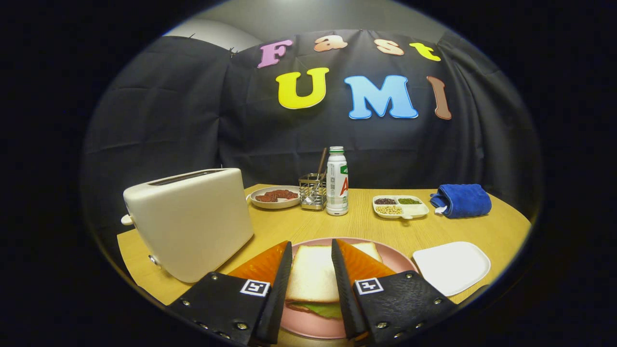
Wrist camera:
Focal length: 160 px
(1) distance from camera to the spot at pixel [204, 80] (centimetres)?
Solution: 64.9 cm or so.
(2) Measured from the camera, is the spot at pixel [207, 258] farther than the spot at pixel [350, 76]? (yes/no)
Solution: No.
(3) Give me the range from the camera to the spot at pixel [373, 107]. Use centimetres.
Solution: Close to 66.3 cm.
